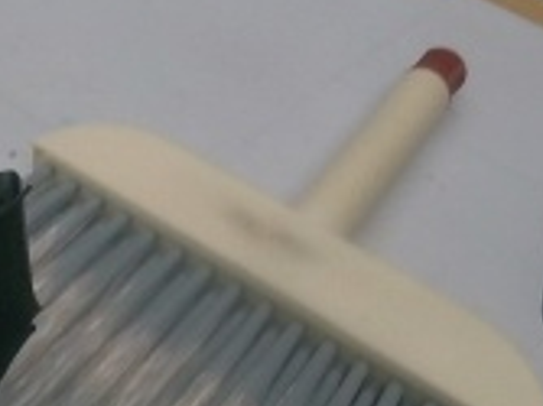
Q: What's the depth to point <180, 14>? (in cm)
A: 32.5 cm
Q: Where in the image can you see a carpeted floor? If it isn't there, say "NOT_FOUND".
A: NOT_FOUND
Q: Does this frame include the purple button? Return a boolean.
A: false
